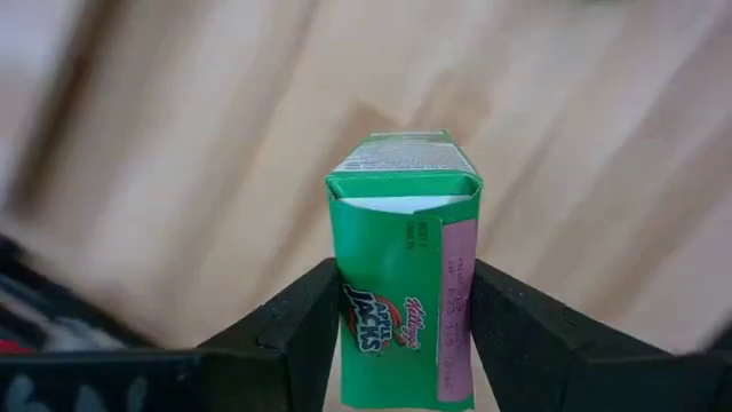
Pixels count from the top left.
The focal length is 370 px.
Quick one: depth of the green box at (405, 183)? In inches, please.

roughly 3.6 inches

Point the gripper at the green box at (405, 183): going by the camera picture, up or down?

up

